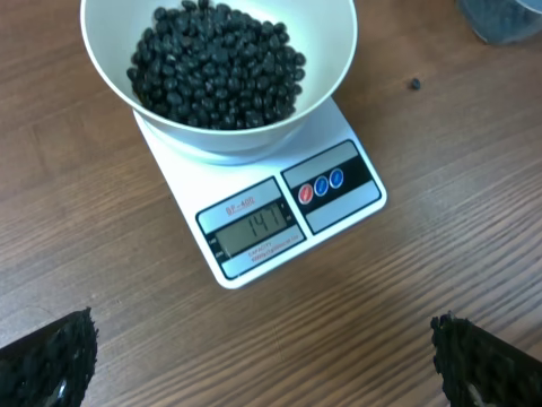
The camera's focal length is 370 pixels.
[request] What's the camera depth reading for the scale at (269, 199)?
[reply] 11.0 in
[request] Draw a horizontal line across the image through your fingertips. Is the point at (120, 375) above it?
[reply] no
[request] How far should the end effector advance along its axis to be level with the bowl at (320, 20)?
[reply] 9.0 in
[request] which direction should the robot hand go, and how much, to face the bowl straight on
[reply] right 1.3 in, then up 3.0 in
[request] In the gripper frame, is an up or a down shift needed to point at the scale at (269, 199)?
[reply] down
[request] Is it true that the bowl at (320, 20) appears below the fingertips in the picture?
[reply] no
